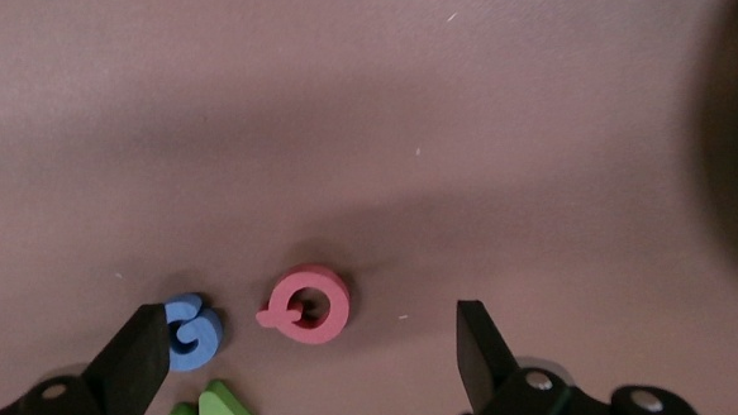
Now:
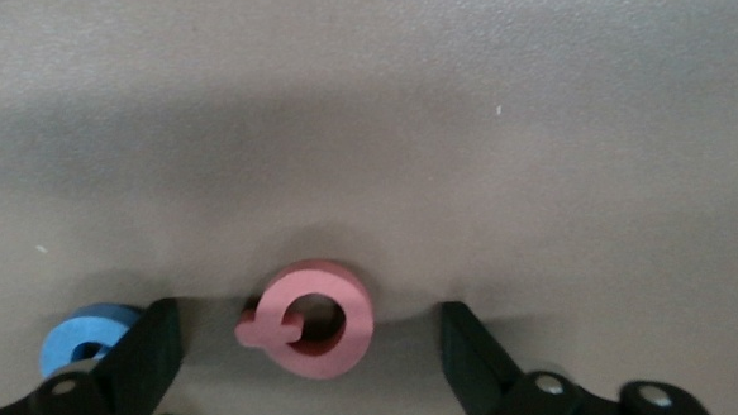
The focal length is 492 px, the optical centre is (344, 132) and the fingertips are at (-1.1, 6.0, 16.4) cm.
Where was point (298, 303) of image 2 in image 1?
[297, 294]
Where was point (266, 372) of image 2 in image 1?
[281, 342]
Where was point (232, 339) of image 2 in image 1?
[255, 322]
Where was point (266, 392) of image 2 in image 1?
[283, 356]
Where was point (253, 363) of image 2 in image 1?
[272, 336]
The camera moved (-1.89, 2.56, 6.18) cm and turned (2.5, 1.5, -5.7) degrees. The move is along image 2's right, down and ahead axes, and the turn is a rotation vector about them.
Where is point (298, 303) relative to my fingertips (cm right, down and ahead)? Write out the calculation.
Same point in image 1: (297, 294)
Lens distortion: small
Without the rotation = (297, 294) rotated by (-2.5, -1.5, 5.7) degrees = (266, 312)
Parallax in x = 266 - 298 = -32 px
Pixels from centre = 266 - 344 = -78 px
Depth = (focal length · move right - pixels from centre · move ahead) / parallax = (492 · (-1.89) - (-78) · 6.18) / (-32) = (-929.88 - (-482.04)) / (-32) = -447.84 / (-32) = 14.0 cm
Right of the camera = (x - centre x) · depth / focal length = (298 - 344) · 14.0 / 492 = -1.3 cm
Down from the camera = (y - centre y) · depth / focal length = (303 - 132) · 14.0 / 492 = 4.9 cm
From the fingertips = (right, down, depth) - fingertips = (-1.3, 4.9, 14.0) - (-1.1, 6.0, 16.4) = (-0.2, -1.1, -2.4) cm
If I closed now, would that point be between the fingertips? maybe
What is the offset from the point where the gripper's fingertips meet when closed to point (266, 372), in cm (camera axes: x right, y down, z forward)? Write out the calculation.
Same point in image 1: (281, 342)
Lens distortion: small
Without the rotation = (281, 342) rotated by (-2.5, -1.5, 5.7) degrees = (244, 361)
Parallax in x = 244 - 266 = -22 px
Pixels from centre = 244 - 344 = -100 px
Depth = (focal length · move right - pixels from centre · move ahead) / parallax = (492 · (-1.89) - (-100) · 6.18) / (-22) = (-929.88 - (-618)) / (-22) = -311.88 / (-22) = 14.2 cm
Right of the camera = (x - centre x) · depth / focal length = (266 - 344) · 14.2 / 492 = -2.3 cm
Down from the camera = (y - centre y) · depth / focal length = (372 - 132) · 14.2 / 492 = 6.9 cm
From the fingertips = (right, down, depth) - fingertips = (-2.3, 6.9, 14.2) - (-1.1, 6.0, 16.4) = (-1.2, 0.9, -2.2) cm
If I closed now, would that point be between the fingertips? yes
